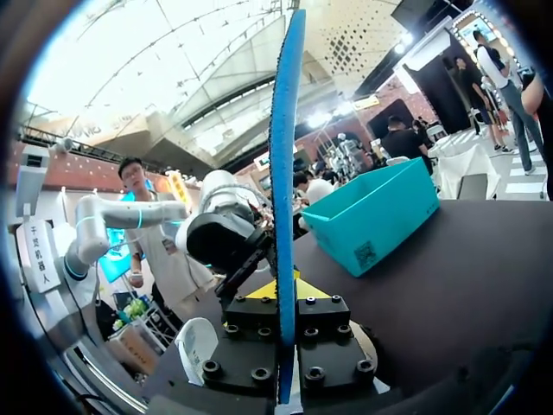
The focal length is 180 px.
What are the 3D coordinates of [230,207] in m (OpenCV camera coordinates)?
(-0.102, -0.008, 0.305)

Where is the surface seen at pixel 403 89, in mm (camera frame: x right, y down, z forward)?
(4092, -4399, 4400)

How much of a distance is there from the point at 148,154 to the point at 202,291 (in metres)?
5.53

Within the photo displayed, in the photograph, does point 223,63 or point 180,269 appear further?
point 223,63

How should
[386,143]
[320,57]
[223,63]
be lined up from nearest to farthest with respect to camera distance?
1. [386,143]
2. [223,63]
3. [320,57]

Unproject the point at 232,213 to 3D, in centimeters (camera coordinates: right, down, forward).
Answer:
(-9.5, 0.2, 29.8)

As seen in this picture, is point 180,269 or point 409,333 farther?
point 180,269

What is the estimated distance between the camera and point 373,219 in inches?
13.21

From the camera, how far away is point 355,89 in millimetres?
5078

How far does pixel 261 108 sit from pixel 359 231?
7.12 meters

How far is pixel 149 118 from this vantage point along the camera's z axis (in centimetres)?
356.6

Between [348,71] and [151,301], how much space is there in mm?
7756

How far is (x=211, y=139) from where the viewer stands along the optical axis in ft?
20.12

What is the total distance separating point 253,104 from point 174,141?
10.148 ft

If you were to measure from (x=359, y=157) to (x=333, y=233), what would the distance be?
4978 millimetres

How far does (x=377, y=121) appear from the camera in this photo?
16.978 ft

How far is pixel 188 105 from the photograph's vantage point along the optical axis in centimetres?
427.4

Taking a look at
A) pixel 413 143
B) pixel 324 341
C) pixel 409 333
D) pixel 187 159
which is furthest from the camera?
pixel 187 159

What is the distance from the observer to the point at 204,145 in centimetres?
621.4

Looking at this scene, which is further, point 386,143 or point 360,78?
point 360,78

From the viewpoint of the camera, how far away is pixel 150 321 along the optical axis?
1288 millimetres

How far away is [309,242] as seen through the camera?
0.76 m

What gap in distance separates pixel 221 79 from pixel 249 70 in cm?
94.4
